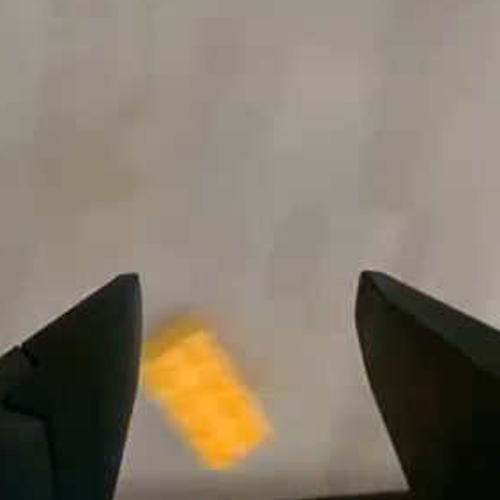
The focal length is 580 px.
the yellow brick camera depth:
24.1 cm
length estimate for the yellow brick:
6.9 cm
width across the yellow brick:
3.5 cm
